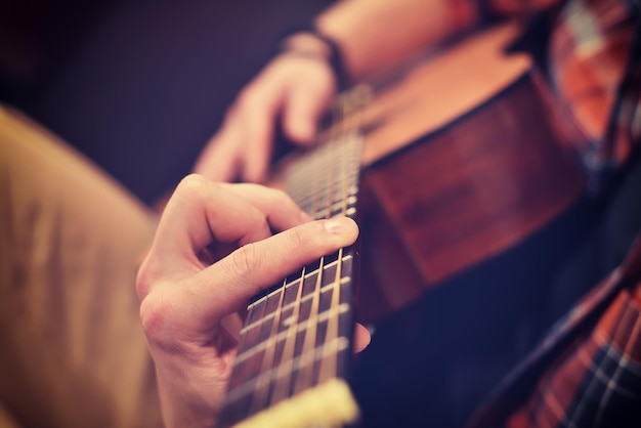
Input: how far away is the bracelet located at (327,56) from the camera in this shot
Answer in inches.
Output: 21.3 inches, roughly.
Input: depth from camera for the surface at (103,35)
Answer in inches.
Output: I'd estimate 25.4 inches.
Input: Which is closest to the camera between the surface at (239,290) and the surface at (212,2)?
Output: The surface at (239,290).
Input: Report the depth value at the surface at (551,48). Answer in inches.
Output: It's about 18.6 inches away.
